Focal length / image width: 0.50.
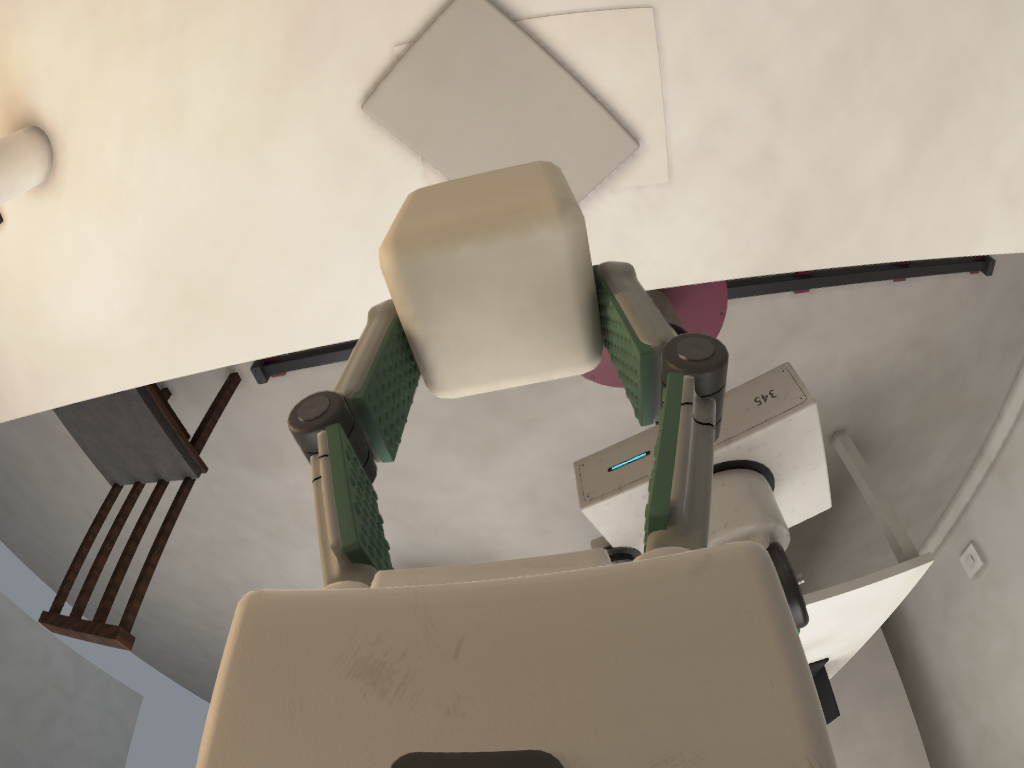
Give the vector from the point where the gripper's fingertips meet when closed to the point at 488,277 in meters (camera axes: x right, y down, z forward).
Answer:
(-0.004, -0.011, -0.024)

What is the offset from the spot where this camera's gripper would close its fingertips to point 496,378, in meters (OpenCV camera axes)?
(-0.002, 0.016, -0.004)

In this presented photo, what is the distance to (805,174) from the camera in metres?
0.541

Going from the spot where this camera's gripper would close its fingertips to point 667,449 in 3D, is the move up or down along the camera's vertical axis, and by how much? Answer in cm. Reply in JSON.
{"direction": "down", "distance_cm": 2.9}

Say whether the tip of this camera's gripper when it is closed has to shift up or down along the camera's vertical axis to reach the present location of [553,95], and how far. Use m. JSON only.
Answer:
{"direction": "up", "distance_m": 0.288}

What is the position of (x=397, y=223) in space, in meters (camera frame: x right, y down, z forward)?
(-0.033, -0.046, 0.139)

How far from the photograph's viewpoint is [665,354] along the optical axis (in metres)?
0.112

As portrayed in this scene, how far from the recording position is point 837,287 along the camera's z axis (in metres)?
1.481

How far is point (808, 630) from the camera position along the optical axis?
149.8cm

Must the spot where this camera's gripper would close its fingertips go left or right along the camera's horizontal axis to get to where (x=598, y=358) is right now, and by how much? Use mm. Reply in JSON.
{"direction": "right", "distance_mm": 29}

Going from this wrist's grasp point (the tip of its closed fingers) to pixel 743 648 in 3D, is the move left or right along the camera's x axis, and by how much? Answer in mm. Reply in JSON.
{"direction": "right", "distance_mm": 28}

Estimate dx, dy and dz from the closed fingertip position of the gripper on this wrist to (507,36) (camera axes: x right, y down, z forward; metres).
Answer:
(-0.002, -0.338, 0.283)

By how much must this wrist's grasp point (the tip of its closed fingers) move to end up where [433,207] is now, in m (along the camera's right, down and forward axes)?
(-0.021, -0.034, -0.016)

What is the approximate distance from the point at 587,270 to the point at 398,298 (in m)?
0.052

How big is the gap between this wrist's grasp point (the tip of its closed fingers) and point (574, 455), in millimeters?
1802

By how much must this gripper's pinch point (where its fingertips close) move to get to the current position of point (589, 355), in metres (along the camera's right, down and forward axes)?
(0.025, 0.009, -0.007)

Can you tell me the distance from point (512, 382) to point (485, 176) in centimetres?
6.8

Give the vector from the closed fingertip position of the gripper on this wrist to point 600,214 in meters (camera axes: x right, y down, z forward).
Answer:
(0.108, -0.185, 0.425)

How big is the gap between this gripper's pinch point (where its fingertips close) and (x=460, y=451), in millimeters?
1763

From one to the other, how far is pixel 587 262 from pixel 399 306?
0.053 m
